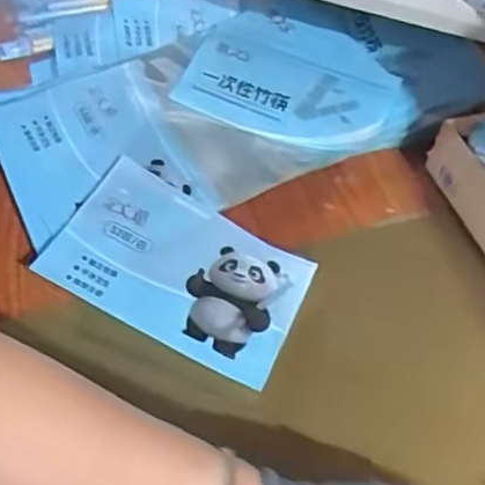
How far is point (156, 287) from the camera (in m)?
0.53
